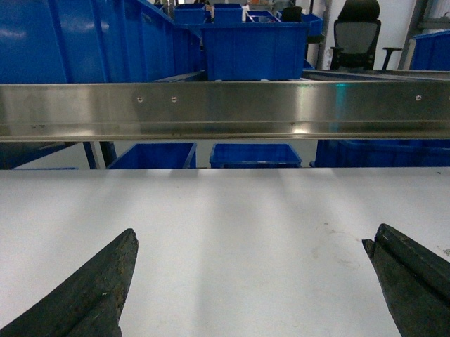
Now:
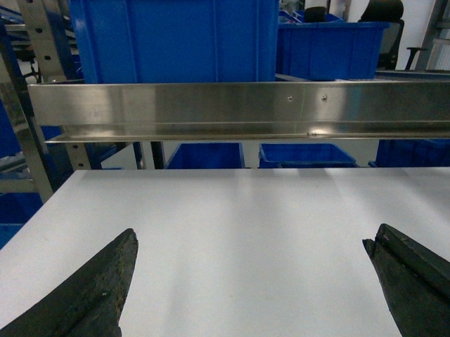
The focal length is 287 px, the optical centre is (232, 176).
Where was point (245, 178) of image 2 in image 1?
[114, 178]
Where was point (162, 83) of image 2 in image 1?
[8, 83]
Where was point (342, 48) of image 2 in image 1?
[265, 48]
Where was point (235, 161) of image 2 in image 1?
[189, 161]
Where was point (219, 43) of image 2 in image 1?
[60, 44]
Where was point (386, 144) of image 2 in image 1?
[322, 145]
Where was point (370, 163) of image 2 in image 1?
[310, 163]
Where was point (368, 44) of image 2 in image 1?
[291, 44]
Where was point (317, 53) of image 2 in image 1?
[240, 53]
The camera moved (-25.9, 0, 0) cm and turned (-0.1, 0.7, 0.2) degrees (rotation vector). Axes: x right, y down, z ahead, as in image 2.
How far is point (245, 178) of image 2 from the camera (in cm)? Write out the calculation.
In image 1: (114, 178)
Lens distortion: small
Corrected for the turn = (114, 178) rotated by (0.1, -0.7, -0.2) degrees = (110, 178)
Shift in x = 110 - 245 = -135 px
Pixels from centre = 110 - 232 = -122 px
Depth = (focal length * move right - pixels from centre * move ahead) / shift = (287 * (-25.9) - (-122) * 0) / (-135) = (-7433.3 - 0) / (-135) = -7433.3 / (-135) = 55.1 cm
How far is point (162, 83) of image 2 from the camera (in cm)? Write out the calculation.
In image 1: (8, 83)
Lens distortion: small
Corrected for the turn = (8, 83) rotated by (0.1, -0.7, -0.2) degrees = (2, 82)
Shift in x = 2 - 162 = -160 px
Pixels from centre = 2 - 232 = -230 px
Depth = (focal length * move right - pixels from centre * move ahead) / shift = (287 * (-25.9) - (-230) * 0) / (-160) = (-7433.3 - 0) / (-160) = -7433.3 / (-160) = 46.5 cm
